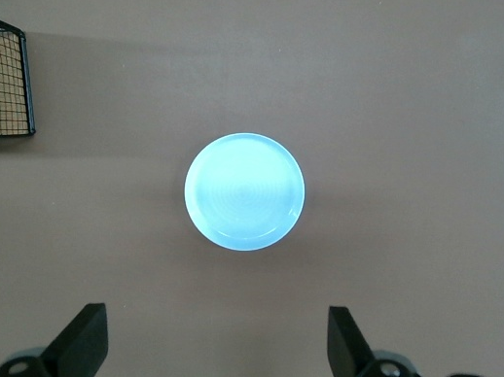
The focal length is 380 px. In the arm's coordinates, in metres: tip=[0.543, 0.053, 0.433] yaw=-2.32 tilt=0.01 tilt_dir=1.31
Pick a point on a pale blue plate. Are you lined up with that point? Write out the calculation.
Pale blue plate: pixel (245, 184)
Going straight down, the gripper lands at: (239, 182)
Offset right in the picture ~ 0.010 m
Offset up in the picture ~ -0.002 m
Picture right, in the arm's axes = (cos(yaw), sin(yaw)) = (cos(-2.32), sin(-2.32)) = (-0.681, -0.732)
Picture up, in the arm's axes = (-sin(yaw), cos(yaw)) = (0.732, -0.681)
Move = offset right * picture right + offset up * picture up = 0.010 * (-0.681, -0.732) + (-0.002) * (0.732, -0.681) = (-0.008, -0.006) m
Target = tip + move = (0.543, 0.053) + (-0.008, -0.006) = (0.535, 0.047) m
Length of the move = sqrt((-0.008)**2 + (-0.006)**2) = 0.010 m
Lined up (within 0.02 m)? 0.010 < 0.02, so yes
